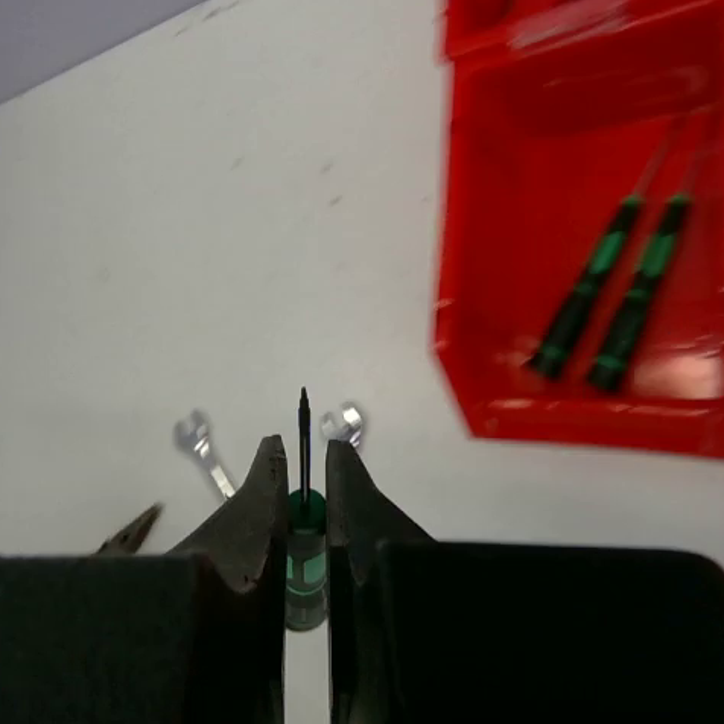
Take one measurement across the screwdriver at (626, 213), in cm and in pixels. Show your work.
Physical span ~ 13.8 cm
Endpoints: (541, 373), (677, 120)
Apparent span = sqrt((677 - 541)**2 + (373 - 120)**2) = 287 px
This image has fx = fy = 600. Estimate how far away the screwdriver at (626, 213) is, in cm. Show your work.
Distance = focal length * physical span / apparent span = 600 * 13.8 / 287 = 28.9 cm
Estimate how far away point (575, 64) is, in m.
0.262
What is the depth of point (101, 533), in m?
0.522
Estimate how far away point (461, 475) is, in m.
0.336
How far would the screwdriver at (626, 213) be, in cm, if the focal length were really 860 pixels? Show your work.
Distance = focal length * physical span / apparent span = 860 * 13.8 / 287 = 41.4 cm
